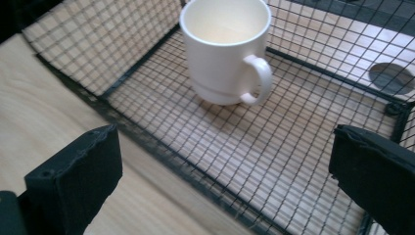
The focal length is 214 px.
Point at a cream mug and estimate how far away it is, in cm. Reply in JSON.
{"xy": [226, 49], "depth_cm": 17.2}
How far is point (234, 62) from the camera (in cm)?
18.4
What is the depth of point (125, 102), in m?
0.281
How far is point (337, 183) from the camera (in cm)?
20.5
